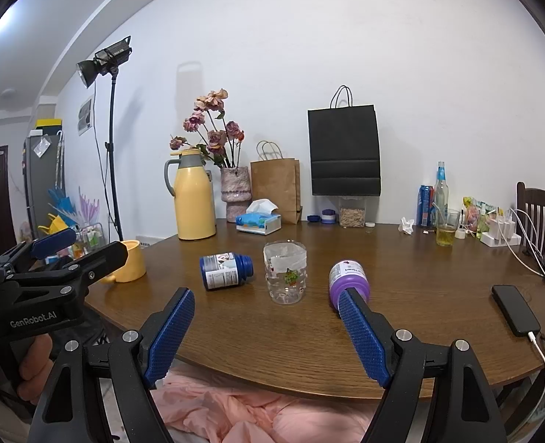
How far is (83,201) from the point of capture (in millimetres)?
1663

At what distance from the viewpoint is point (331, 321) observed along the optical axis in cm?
30.2

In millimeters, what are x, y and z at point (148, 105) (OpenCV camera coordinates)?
(-769, -733, 1134)

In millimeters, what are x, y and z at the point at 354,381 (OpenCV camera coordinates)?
(90, 172, 189)

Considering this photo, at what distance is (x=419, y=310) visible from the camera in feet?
0.949

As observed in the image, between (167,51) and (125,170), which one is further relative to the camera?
(125,170)

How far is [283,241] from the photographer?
0.391 metres

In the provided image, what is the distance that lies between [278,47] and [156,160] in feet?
3.022

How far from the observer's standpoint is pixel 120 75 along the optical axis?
3.858 ft

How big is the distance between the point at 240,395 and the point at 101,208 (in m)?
1.915

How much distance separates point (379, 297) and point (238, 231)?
0.577m

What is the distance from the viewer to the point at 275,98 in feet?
2.894

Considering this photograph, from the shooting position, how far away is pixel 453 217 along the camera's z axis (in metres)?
0.557

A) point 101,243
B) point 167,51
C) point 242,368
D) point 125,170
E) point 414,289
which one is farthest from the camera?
point 101,243

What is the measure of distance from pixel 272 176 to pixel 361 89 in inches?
20.64

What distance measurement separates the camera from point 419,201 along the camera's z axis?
2.466ft

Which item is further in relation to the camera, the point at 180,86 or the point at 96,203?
the point at 96,203

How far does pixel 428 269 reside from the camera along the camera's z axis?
1.387ft

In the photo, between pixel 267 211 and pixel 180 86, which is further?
pixel 180 86

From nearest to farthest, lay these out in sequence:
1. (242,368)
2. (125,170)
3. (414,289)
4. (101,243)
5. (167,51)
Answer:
(242,368) < (414,289) < (167,51) < (125,170) < (101,243)

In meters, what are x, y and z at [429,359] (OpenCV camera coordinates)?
(0.062, 0.053, 0.061)

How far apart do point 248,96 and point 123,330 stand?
0.994 meters

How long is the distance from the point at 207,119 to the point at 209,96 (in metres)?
0.349
